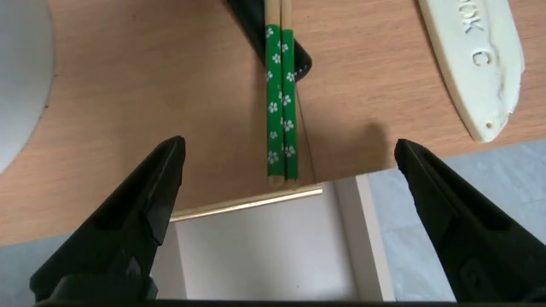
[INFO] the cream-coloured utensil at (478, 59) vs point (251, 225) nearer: cream-coloured utensil at (478, 59)
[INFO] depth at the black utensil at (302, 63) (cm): 14.1
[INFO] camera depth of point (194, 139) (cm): 14.3
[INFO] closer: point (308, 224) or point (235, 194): point (235, 194)
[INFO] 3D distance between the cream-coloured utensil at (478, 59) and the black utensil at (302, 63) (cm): 9.8
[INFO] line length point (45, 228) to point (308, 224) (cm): 42.1
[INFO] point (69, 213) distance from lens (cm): 13.6
